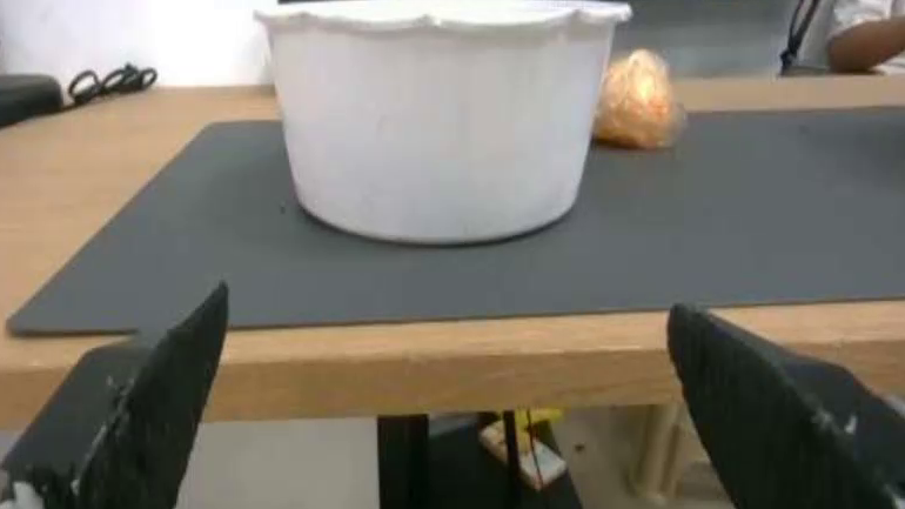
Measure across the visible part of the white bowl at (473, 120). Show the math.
Real size ≈ 18.5 cm
Endpoints: (283, 120), (592, 120)
Size in the image = 592 − 283 = 309 px
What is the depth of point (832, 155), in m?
0.505
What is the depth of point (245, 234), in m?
0.366
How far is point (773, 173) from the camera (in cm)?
46.1
